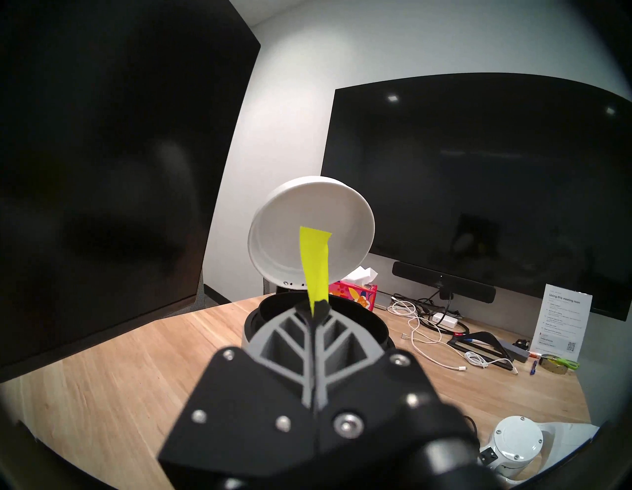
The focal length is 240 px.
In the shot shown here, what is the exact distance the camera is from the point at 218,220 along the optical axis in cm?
242.0

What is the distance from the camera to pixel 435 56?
1.153 meters

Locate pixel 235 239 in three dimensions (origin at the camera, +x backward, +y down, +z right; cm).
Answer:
(-222.3, -3.8, -73.1)

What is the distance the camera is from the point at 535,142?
820 millimetres

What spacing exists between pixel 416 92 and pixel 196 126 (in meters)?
1.267

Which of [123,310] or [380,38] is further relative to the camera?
[380,38]

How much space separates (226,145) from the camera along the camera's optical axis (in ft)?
0.927

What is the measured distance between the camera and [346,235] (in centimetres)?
36.8

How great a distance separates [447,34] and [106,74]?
5.574 ft

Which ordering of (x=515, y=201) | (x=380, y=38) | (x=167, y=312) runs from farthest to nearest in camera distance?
(x=380, y=38)
(x=515, y=201)
(x=167, y=312)

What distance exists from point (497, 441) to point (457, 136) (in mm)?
1159

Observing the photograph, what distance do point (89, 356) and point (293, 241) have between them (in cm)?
49.5

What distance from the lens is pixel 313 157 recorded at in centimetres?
166.1

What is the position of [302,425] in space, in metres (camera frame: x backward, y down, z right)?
(-0.053, 0.044, -0.003)

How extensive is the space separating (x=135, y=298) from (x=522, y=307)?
137.2 centimetres

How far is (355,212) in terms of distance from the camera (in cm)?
33.3

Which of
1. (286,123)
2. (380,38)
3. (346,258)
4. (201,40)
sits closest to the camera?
(201,40)

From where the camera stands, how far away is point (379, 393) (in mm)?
61

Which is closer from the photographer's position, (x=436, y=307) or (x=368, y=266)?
(x=436, y=307)

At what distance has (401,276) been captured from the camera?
116.9 centimetres

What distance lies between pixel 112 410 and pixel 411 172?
1.325 metres

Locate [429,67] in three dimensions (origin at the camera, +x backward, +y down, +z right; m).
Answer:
(-1.178, -0.975, 0.639)

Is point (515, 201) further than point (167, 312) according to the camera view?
Yes
